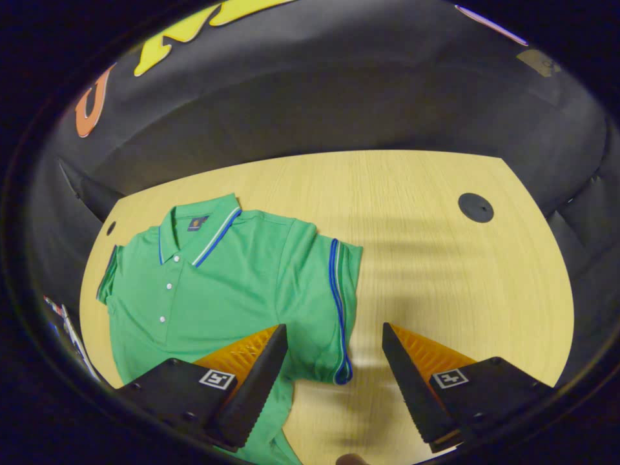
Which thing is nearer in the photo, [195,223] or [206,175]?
[195,223]

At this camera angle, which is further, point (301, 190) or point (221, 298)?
point (301, 190)

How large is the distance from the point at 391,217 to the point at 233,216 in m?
0.211

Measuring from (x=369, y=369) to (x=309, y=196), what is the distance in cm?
24.2

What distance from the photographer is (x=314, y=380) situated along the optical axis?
0.138 m

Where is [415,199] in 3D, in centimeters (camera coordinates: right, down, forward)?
(13.2, -4.9, 23.5)

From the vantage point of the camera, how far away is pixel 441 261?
0.177 metres

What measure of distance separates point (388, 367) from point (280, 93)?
39.7cm

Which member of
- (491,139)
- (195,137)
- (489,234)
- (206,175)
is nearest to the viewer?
(489,234)

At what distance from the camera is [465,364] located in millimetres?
59

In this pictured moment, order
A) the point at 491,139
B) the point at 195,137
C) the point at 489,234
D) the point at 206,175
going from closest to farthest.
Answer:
1. the point at 489,234
2. the point at 491,139
3. the point at 195,137
4. the point at 206,175

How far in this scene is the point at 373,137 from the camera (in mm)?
304

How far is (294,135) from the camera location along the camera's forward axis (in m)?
0.318

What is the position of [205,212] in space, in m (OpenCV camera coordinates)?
(-0.173, -0.037, 0.308)

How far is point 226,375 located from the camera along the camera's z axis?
0.066 metres

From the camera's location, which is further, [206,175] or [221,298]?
[206,175]

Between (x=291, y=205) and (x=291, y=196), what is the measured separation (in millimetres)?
22

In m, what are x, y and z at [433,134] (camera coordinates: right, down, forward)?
(0.202, -0.193, 0.267)

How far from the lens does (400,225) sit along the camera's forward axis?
21.6 centimetres

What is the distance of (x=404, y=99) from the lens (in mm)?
221

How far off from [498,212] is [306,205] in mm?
266

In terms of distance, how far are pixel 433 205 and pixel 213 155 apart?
1.328 ft

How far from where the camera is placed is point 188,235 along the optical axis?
284 mm
